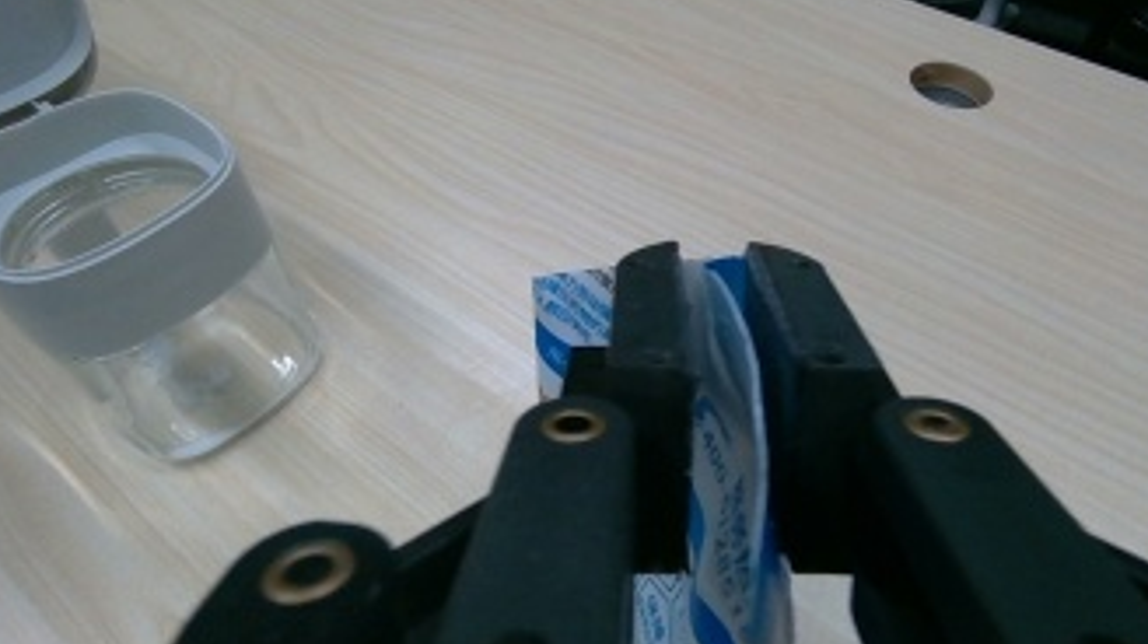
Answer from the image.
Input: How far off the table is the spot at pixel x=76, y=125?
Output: Roughly 3.8 in.
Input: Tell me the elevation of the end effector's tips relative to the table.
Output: Roughly 6.7 in.
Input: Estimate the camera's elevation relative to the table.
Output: Roughly 10.1 in.
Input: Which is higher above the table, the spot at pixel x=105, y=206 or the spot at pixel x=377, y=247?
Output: The spot at pixel x=105, y=206.
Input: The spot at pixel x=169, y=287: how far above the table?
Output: Roughly 3.3 in.
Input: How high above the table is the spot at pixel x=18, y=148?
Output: Roughly 3.8 in.
